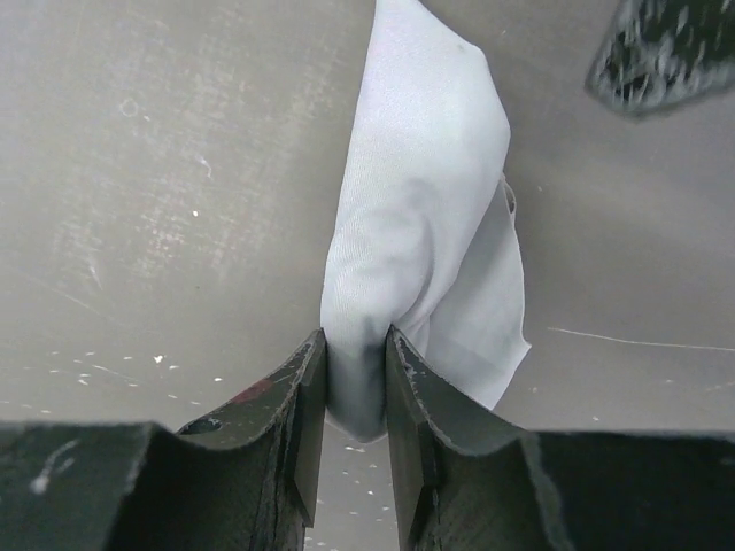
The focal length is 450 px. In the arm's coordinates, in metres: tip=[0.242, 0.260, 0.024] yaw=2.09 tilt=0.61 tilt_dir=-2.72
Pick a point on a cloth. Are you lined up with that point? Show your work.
Cloth: at (425, 257)
Where the gripper would land, going straight down: (356, 340)
Offset right in the image ≈ 0.020 m
Offset up in the image ≈ 0.031 m
Image right, in the arm's axes = (cos(yaw), sin(yaw)) = (cos(2.09), sin(2.09)) = (-0.496, 0.868)
Image up, in the arm's axes = (-sin(yaw), cos(yaw)) = (-0.868, -0.496)
Move = offset right × image right + offset up × image up = 0.020 × (-0.496, 0.868) + 0.031 × (-0.868, -0.496) = (-0.037, 0.002) m
New position = tip + move = (0.242, 0.260) + (-0.037, 0.002) = (0.205, 0.262) m
Length of the move = √((-0.037)² + 0.002²) = 0.037 m
Lined up (within 0.02 m)? 0.037 ≥ 0.02, so no
